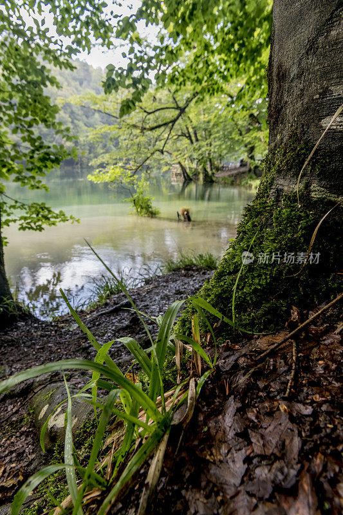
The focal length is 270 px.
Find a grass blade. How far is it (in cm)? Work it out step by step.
Position in the image: (89, 333)
Opposite edges: (60, 288), (121, 374)
Size in pixels = sqrt((121 - 60)^2 + (374 - 288)^2) = 105 px
Actual size ≈ 18.3 cm
Distance from the camera = focal length * actual size / size in pixels = 270 * 18.3 / 105 = 47.1 cm
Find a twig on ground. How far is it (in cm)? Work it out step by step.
Position in the image: (300, 327)
Opposite edges: (257, 358), (342, 295)
Size in pixels = sqrt((342 - 257)^2 + (358 - 295)^2) = 106 px
Actual size ≈ 18.9 cm
Distance from the camera = focal length * actual size / size in pixels = 270 * 18.9 / 106 = 48.1 cm
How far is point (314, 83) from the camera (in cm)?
56.6
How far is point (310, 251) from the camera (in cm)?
55.4
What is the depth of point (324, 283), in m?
0.545
